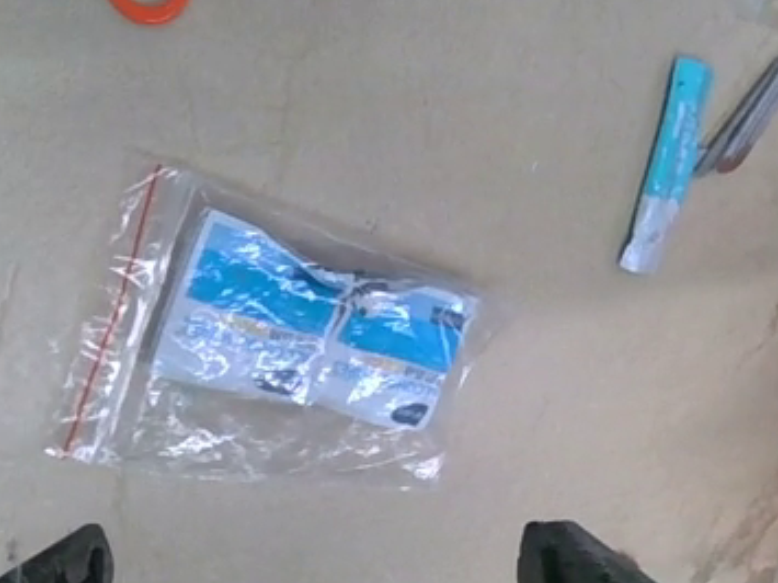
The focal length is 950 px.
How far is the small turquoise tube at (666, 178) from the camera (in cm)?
32.8
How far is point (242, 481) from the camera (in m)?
0.307
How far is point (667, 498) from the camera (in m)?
0.411
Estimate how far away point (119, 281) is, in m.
0.265
